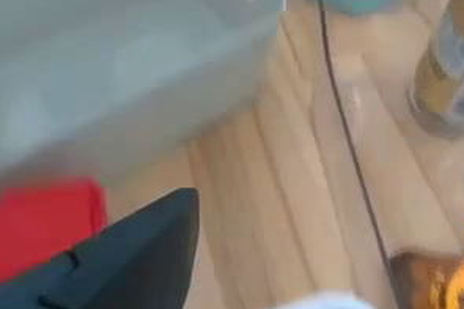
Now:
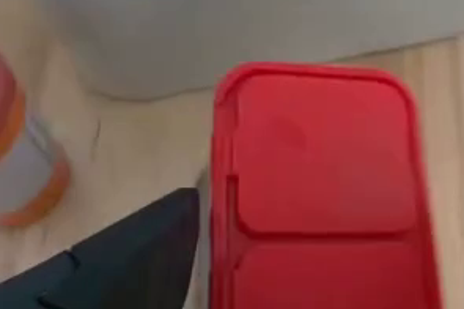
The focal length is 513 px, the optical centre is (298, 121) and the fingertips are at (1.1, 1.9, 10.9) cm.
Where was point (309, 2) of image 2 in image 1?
[134, 121]
